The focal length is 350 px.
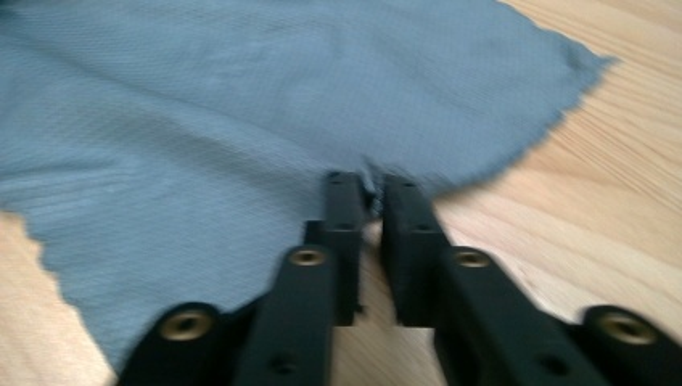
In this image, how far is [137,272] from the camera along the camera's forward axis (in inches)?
3.77

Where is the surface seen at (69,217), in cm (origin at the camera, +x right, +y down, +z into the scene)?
(-8.0, 0.7, 10.3)

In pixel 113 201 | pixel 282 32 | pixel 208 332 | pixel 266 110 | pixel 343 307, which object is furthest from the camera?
pixel 282 32

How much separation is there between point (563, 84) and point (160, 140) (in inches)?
6.39

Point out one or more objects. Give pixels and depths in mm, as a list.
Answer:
- zigzag hem (504,164): 128 mm

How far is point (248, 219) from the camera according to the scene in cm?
10.4

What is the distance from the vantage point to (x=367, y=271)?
0.321 ft

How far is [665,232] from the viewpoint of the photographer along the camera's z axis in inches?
4.59

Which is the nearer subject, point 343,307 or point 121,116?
point 343,307

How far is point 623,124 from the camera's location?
13.7 centimetres

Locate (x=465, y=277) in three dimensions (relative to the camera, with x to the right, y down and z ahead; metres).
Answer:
(0.024, 0.016, 0.066)

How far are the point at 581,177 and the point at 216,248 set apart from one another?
0.128m

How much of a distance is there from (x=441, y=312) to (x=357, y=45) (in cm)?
11.9

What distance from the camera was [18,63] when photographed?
0.136 metres

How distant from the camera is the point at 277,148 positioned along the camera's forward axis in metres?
0.118

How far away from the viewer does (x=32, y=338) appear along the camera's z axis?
102 millimetres

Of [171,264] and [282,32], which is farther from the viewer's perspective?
[282,32]

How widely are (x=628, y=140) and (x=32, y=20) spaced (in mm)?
259
